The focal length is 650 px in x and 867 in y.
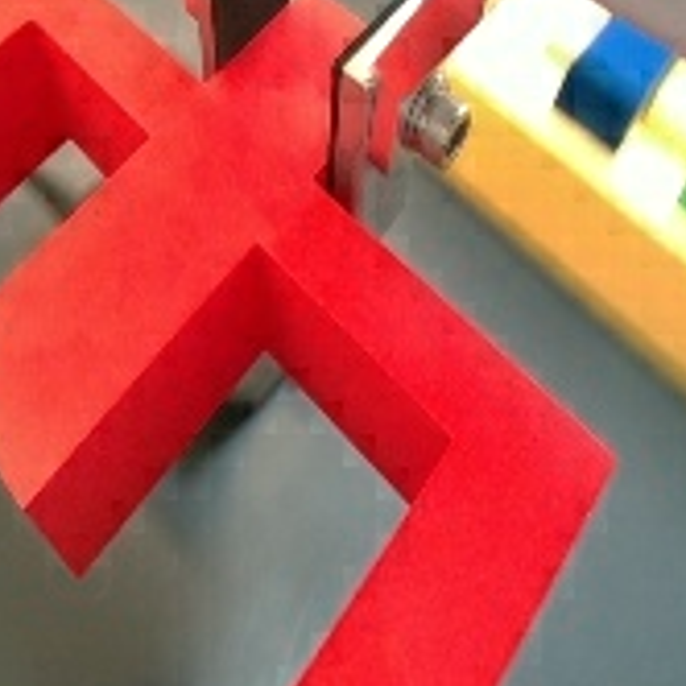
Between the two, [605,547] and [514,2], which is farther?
[514,2]

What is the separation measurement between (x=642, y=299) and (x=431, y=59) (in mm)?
272

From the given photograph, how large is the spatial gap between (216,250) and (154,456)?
3.4 centimetres

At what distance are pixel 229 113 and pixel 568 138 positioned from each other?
256mm

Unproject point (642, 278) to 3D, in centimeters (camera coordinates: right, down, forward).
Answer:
(15.1, -2.5, 34.6)

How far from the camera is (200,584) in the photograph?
0.238 m

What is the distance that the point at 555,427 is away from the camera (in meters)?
0.114

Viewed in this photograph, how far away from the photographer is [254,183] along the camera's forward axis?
13.1 cm

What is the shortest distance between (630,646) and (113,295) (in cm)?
24.5

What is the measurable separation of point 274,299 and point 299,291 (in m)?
0.010

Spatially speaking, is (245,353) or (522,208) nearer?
(245,353)

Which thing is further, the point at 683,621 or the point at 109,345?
the point at 683,621

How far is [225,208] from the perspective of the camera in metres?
0.128

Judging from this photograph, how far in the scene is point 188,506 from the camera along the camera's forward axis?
0.250m

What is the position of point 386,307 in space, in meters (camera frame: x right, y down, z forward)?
(0.008, -0.005, 0.121)

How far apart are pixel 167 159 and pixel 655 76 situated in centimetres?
29.3

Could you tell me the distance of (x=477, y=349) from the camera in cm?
11.8

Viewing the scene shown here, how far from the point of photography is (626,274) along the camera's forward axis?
13.79 inches

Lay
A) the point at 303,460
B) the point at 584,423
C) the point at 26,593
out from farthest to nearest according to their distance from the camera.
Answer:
the point at 584,423, the point at 303,460, the point at 26,593

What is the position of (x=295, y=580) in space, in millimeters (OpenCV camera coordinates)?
(-19, 68, 249)

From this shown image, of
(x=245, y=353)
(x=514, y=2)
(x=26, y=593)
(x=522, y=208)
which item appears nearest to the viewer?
(x=245, y=353)

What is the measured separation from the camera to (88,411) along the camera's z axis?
109 mm

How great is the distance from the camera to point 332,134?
13.0 cm
